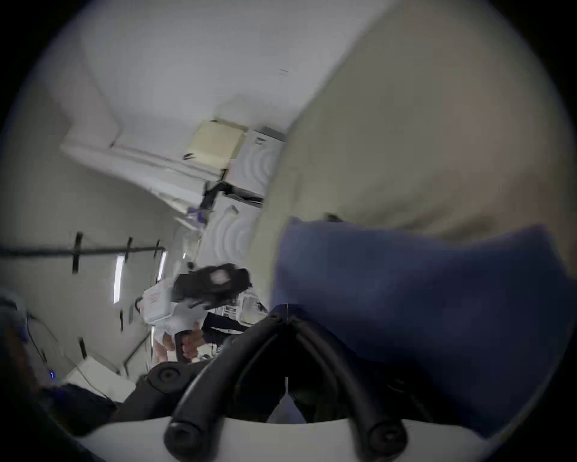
range the surface at (234, 128) to the surface at (326, 197) (meters) = 1.643
range the surface at (221, 152) to the surface at (323, 333) (meters) = 1.591
range the surface at (317, 334) to the surface at (283, 206) (meters) = 0.452
the surface at (234, 128) depth estimate (meters) = 1.441
